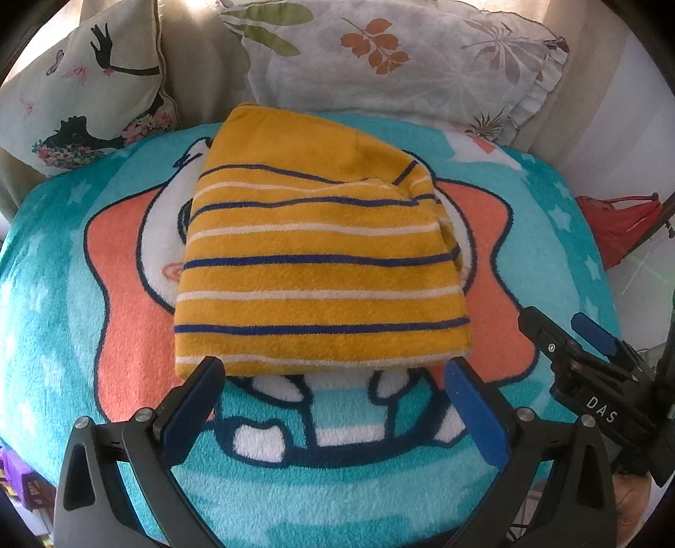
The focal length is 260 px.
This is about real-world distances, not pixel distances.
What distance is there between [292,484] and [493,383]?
0.614ft

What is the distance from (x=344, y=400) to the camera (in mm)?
175

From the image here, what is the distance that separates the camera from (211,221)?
6.15 inches

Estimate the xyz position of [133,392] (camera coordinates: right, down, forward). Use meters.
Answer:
(-0.165, 0.091, 0.150)

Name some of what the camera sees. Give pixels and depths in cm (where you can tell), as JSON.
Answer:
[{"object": "floral pillow", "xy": [401, 63], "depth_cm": 22.1}, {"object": "red bag", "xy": [616, 228]}, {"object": "teal cartoon blanket", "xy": [55, 295]}, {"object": "small mustard-yellow garment", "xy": [312, 270], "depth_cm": 14.9}]

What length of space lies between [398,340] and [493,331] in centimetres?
12.9

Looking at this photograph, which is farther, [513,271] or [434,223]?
[513,271]

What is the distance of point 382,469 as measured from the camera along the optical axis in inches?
6.07

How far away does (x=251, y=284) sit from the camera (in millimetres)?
145

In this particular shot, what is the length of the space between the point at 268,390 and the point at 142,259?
0.171 m

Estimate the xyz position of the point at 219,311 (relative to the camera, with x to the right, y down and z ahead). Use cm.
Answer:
(-6.7, 1.7, 14.0)

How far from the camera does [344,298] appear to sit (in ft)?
0.486

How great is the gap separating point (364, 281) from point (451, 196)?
0.196m

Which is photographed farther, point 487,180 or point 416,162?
point 487,180

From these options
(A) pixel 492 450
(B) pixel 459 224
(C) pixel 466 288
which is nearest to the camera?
(A) pixel 492 450

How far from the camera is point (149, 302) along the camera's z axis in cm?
18.3

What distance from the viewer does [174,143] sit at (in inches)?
10.57

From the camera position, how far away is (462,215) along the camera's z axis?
261 mm
